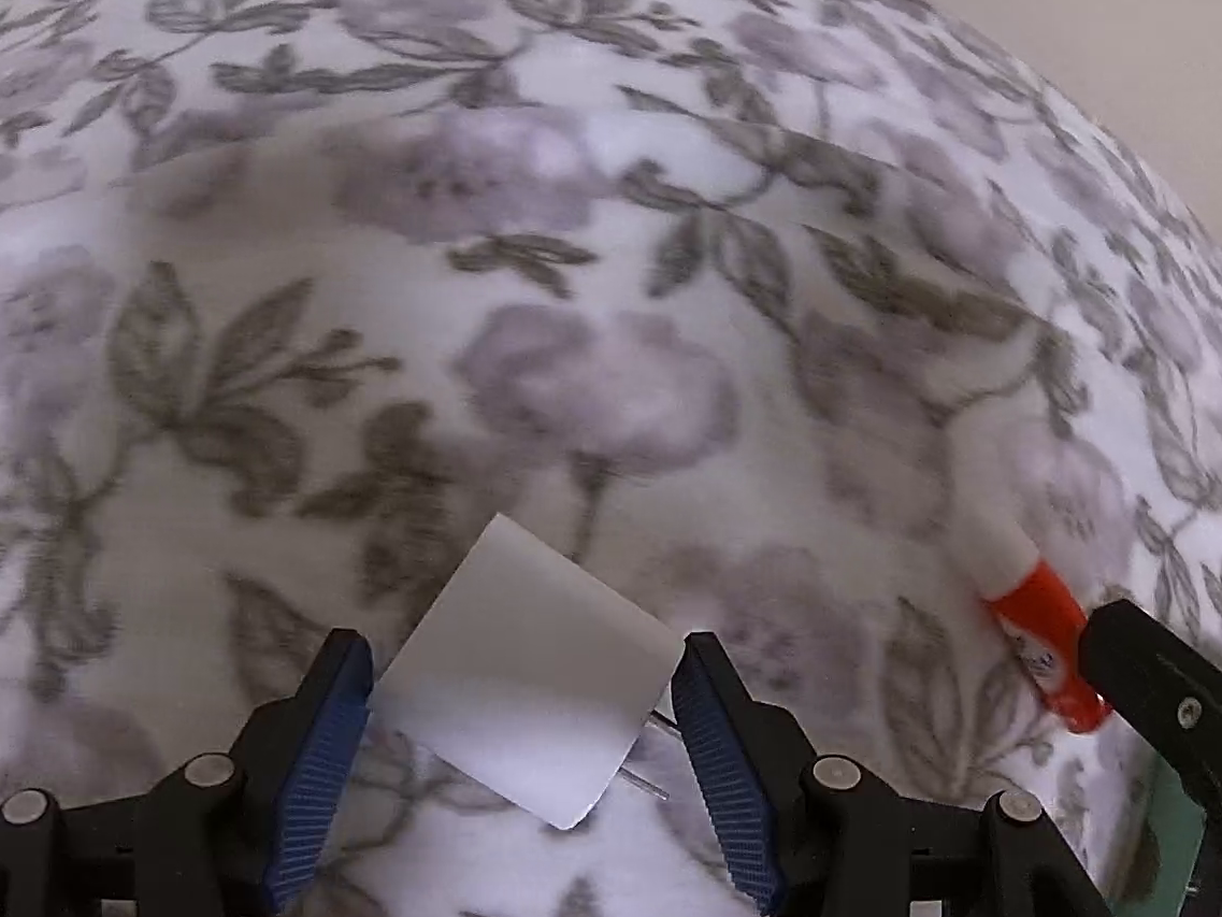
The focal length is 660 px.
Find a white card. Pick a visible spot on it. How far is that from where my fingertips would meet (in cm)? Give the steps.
Where the fingertips would meet: pixel (513, 640), depth ≈ 13.1 cm
White card: pixel (530, 675), depth ≈ 10.3 cm
Ahead = object depth - fingertip depth = 10.3 - 13.1 = -2.8 cm
Right of the fingertips ≈ 0.3 cm
Down from the fingertips ≈ -0.1 cm
Distance = sqrt(ahead^2 + right^2 + down^2) = sqrt((-2.8)^2 + 0.3^2 + (-0.1)^2) = 2.8 cm
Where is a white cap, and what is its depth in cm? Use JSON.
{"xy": [989, 548], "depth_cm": 13.4}
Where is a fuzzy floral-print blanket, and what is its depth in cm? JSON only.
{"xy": [261, 218], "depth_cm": 16.0}
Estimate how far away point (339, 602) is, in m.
0.132
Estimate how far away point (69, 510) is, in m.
0.132
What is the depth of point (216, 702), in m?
0.123
